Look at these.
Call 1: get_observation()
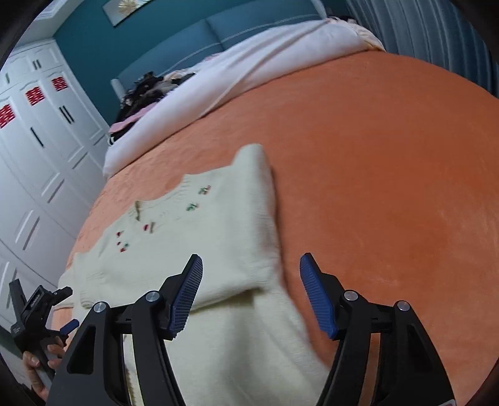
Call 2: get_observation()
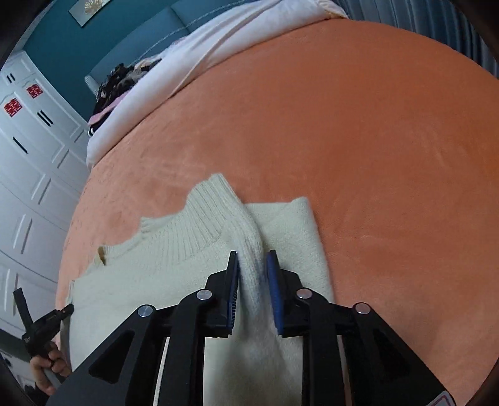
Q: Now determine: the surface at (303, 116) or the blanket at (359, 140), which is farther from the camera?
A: The surface at (303, 116)
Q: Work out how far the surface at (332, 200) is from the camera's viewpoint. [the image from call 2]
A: Around 163 mm
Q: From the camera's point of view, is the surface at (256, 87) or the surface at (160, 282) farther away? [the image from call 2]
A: The surface at (256, 87)
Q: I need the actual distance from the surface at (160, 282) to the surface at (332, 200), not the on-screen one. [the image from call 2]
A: Around 191 mm
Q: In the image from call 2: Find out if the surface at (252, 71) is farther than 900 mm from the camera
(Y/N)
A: N
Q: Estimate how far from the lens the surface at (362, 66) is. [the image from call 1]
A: Around 473 mm
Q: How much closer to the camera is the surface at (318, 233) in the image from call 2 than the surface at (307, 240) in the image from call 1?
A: 30 mm
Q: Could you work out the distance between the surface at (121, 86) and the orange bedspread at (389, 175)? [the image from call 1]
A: Around 1926 mm
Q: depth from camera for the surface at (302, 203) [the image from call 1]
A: Around 207 mm
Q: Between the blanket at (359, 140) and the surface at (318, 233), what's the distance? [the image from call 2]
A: Around 125 mm
